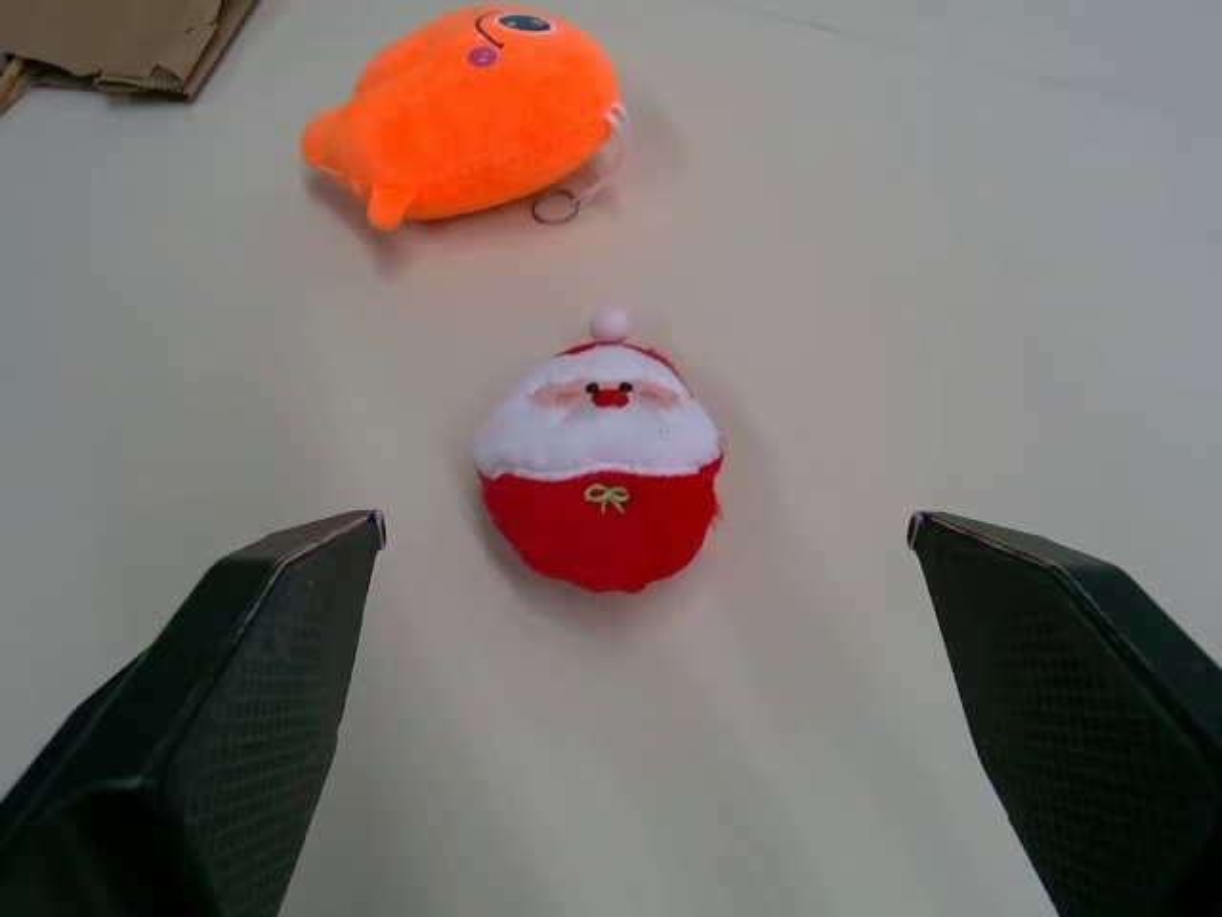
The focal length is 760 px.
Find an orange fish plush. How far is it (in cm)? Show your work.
Pixel: (493, 100)
Endpoints: (341, 184), (599, 46)
Size in pixels = sqrt((599 - 341)**2 + (184 - 46)**2) = 293 px
Actual size ~ 9.8 cm
Depth = focal length * actual size / size in pixels = 760 * 9.8 / 293 = 25.4 cm
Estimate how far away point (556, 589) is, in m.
0.202
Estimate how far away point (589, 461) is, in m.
0.178
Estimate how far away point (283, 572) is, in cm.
7.3
